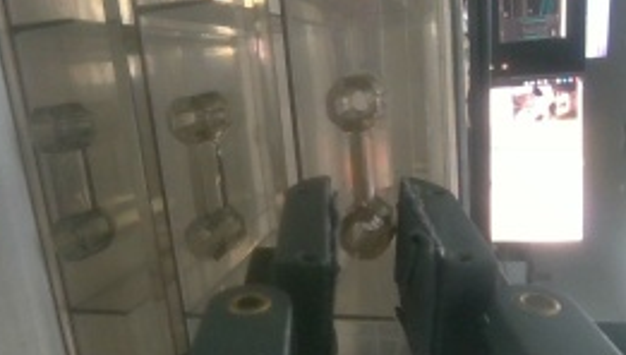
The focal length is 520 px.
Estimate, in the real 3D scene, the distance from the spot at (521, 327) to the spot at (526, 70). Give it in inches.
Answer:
It's about 65.3 in.
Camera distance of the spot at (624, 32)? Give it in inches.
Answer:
It's roughly 97.4 in from the lens.
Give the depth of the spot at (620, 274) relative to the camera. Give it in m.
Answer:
Roughly 2.787 m from the viewpoint.
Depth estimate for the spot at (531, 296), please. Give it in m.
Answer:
Looks like 0.071 m.
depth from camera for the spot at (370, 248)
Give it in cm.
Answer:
Roughly 9.7 cm from the viewpoint.
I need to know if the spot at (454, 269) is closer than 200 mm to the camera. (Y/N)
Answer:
Y
